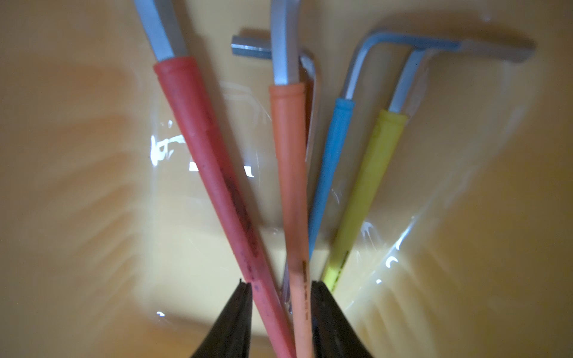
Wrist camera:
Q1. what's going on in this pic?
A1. a dark two-fingered gripper is over a beige container holding several hex keys, most of them with colored sleeves.

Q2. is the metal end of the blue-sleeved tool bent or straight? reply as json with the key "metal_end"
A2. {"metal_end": "bent"}

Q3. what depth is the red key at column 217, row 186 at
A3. Approximately 8.3 centimetres

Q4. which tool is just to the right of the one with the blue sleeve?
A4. the yellow-sleeved one

